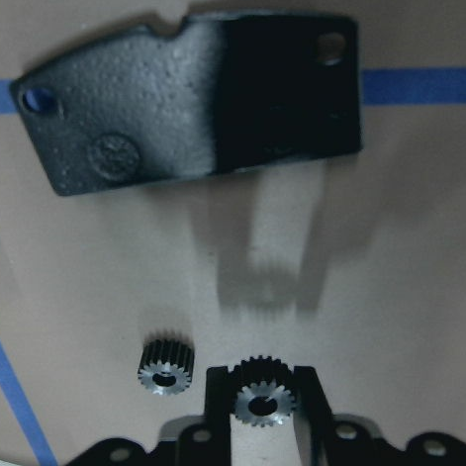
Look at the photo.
Q1. In the real world, how long is the flat black plate at (204, 101)? Measure in m.
A1. 0.088

Q2. how wide the flat black plate at (204, 101) is? Measure in m.
A2. 0.039

Q3. Which one is more in the foreground, the flat black plate at (204, 101) or the small dark bearing gear at (262, 403)?
A3. flat black plate

